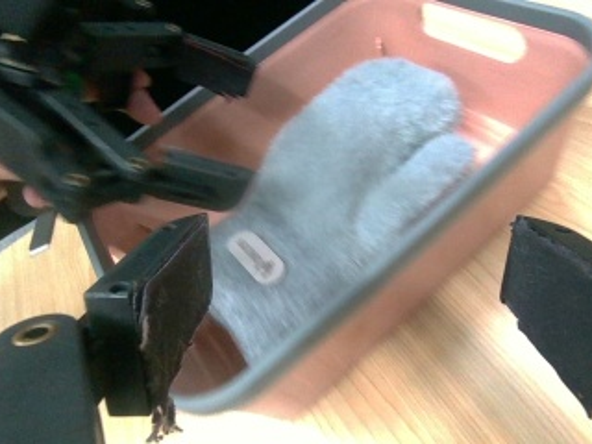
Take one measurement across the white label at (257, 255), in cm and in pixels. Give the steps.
True span ≈ 1.5 cm
Edge pixels: (246, 267), (267, 246)
Span in pixels = √((267 - 246)² + (267 - 246)²) = 30 px
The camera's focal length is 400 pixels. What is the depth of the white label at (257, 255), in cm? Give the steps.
Distance = focal length · true span / span in pixels = 400 · 1.5 / 30 = 20.0 cm
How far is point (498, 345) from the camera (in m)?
0.210
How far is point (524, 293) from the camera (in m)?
0.089
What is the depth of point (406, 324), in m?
0.231
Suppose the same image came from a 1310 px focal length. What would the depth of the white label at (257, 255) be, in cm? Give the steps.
Distance = focal length · true span / span in pixels = 1310 · 1.5 / 30 = 65.5 cm
